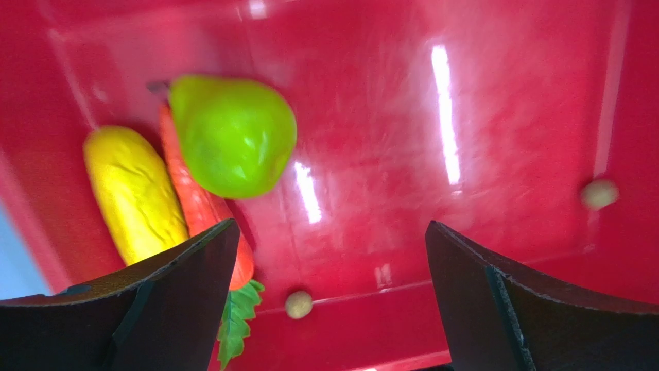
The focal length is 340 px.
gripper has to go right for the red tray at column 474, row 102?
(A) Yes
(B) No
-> (A) Yes
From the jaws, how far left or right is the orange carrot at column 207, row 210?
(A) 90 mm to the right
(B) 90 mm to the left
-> (B) 90 mm to the left
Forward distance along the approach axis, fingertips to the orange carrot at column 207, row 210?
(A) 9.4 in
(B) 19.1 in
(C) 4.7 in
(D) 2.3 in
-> (D) 2.3 in
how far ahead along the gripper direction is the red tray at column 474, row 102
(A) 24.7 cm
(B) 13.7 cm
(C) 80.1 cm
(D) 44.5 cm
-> (B) 13.7 cm
